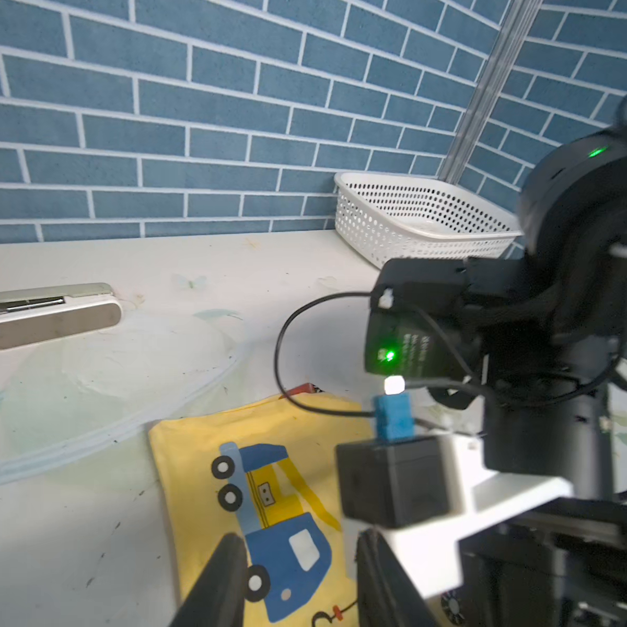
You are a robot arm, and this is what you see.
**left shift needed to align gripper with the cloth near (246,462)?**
Yes

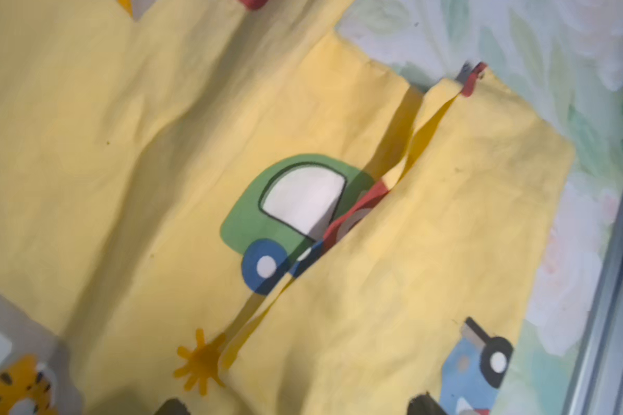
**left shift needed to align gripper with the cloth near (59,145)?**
Yes

